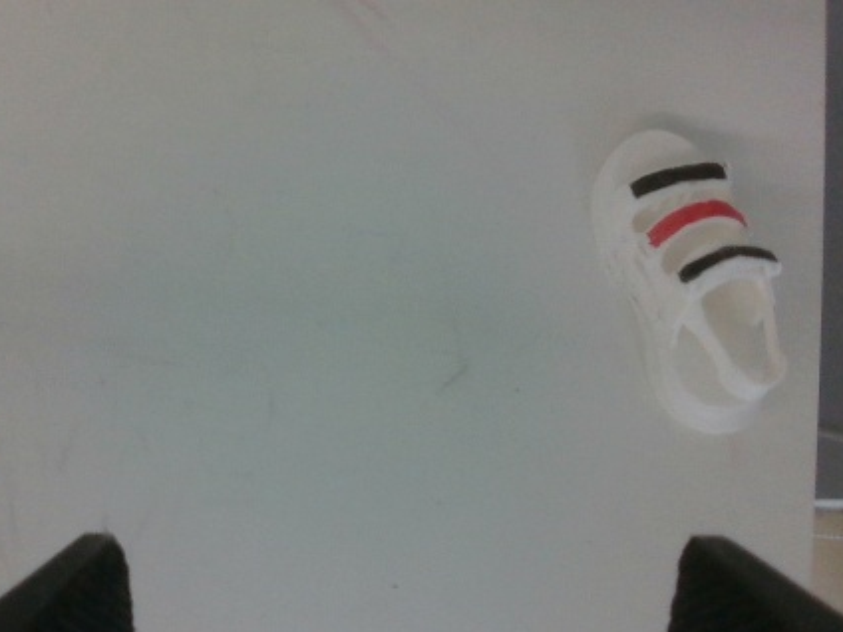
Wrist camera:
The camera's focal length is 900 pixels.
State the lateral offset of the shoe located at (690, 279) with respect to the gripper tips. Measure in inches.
right by 5
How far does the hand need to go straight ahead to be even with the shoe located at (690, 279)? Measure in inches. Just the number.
9
